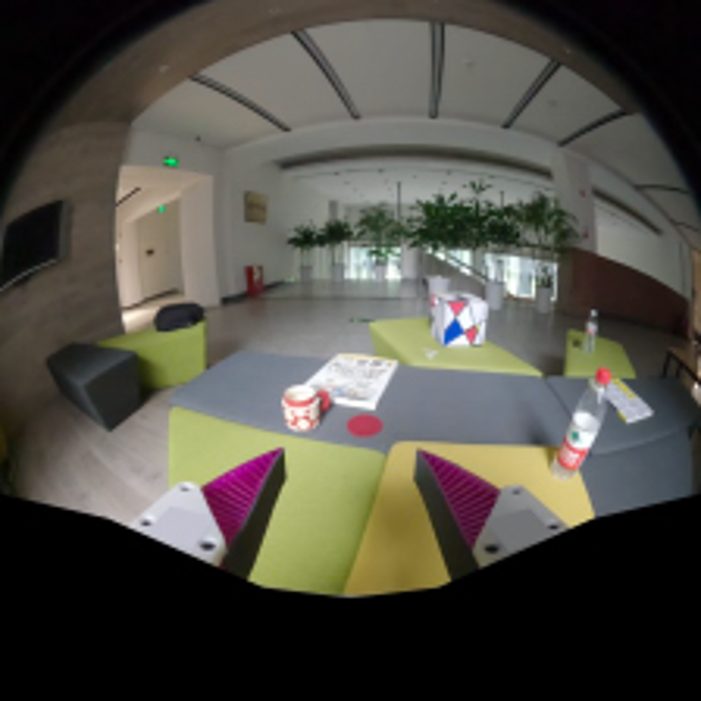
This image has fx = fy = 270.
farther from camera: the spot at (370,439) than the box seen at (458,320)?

No

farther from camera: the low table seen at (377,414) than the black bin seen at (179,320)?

No

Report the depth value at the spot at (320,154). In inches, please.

Around 196.8 in

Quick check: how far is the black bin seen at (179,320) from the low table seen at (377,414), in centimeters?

Around 156.5 cm

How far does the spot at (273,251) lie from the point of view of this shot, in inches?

Around 229.6 in

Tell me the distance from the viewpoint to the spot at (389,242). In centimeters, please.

Around 593.3 cm

